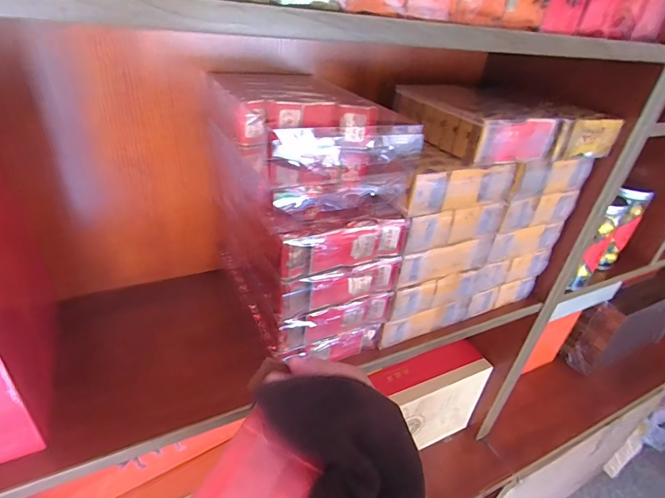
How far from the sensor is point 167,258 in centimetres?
65.5

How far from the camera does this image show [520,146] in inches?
20.09

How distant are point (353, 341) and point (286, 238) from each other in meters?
0.21

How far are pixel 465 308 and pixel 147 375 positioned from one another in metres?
0.48

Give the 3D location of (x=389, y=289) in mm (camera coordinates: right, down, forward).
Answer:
(77, 54, 526)

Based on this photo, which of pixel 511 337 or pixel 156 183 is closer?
pixel 156 183

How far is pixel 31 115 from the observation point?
0.49m

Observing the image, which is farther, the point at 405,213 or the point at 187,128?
the point at 187,128

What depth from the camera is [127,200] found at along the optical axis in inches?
23.11

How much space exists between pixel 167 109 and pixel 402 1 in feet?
1.18

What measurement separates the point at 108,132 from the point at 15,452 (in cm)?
38.9

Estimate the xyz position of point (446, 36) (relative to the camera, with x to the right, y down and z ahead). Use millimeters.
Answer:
(100, -188, 344)

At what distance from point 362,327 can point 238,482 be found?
0.35 m

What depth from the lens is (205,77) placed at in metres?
0.55

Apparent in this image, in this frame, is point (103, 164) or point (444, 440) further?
point (444, 440)

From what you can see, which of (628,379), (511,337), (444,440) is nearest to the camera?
(511,337)

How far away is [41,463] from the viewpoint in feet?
1.38

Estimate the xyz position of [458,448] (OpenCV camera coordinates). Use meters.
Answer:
(0.303, 0.481, 0.934)

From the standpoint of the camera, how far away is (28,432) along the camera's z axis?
0.39 meters

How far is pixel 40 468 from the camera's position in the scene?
0.42 meters

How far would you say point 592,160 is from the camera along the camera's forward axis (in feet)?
1.95

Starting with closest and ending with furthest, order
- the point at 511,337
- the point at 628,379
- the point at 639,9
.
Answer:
the point at 639,9
the point at 511,337
the point at 628,379

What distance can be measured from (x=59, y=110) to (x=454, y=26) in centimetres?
48.1
